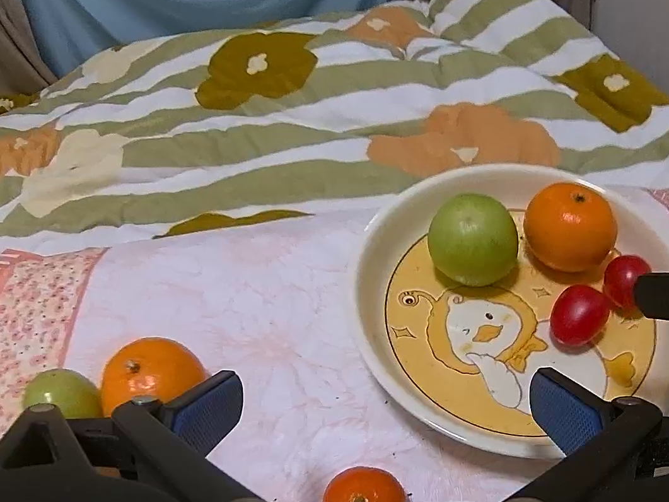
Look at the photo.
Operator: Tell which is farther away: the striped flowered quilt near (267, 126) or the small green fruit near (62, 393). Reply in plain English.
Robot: Of the striped flowered quilt near (267, 126) and the small green fruit near (62, 393), the camera is farther from the striped flowered quilt.
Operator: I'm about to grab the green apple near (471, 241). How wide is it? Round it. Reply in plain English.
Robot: A gripper closing on the green apple near (471, 241) needs an opening of about 0.05 m.
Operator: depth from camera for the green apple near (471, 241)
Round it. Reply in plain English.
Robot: From where the picture was taken, the green apple near (471, 241) is about 0.25 m away.
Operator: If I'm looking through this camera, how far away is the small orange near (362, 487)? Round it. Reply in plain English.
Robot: The small orange near (362, 487) sits 0.18 m from the camera.
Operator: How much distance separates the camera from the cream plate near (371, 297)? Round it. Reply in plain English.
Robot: Seen from the camera, the cream plate near (371, 297) lies at a depth of 0.26 m.
